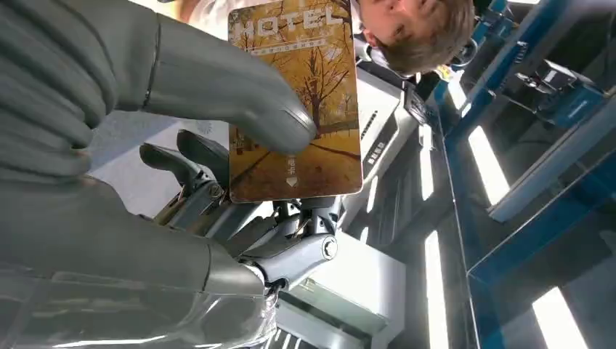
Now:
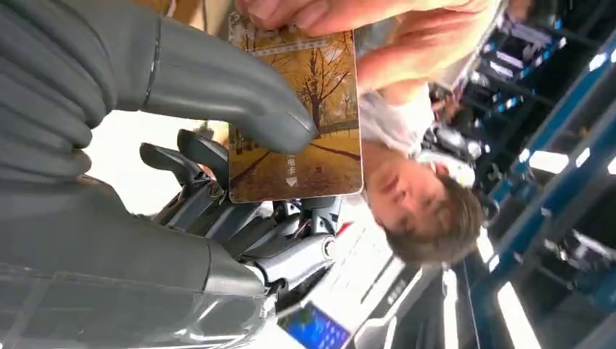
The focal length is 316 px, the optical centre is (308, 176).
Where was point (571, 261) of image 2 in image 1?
[539, 87]
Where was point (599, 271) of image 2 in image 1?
[563, 94]
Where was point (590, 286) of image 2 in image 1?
[553, 109]
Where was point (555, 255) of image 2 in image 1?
[526, 83]
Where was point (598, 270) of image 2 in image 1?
[562, 92]
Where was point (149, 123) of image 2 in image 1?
out of view
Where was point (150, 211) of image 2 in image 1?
hidden
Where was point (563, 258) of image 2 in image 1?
[532, 85]
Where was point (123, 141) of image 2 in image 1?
out of view
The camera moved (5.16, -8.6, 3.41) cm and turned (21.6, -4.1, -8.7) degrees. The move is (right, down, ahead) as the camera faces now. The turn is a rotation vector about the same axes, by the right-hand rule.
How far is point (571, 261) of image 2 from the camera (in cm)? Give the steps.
Match in image 1: (539, 87)
Lens distortion: small
Without the rotation = (539, 87) rotated by (-21.6, 4.1, 8.7) degrees = (574, 246)
Parallax in y = 246 - 261 = -15 px
Pixels from centre = 246 - 176 = 70 px
Depth = (focal length * move down - pixels from centre * move ahead) / parallax = (316 * (-8.6) - 70 * 3.41) / (-15) = (-2717.6 - 238.7) / (-15) = -2956.3 / (-15) = 197.1 cm
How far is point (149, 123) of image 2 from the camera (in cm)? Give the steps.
Match in image 1: out of view, so can't triangulate
Depth ≈ 50.4 cm
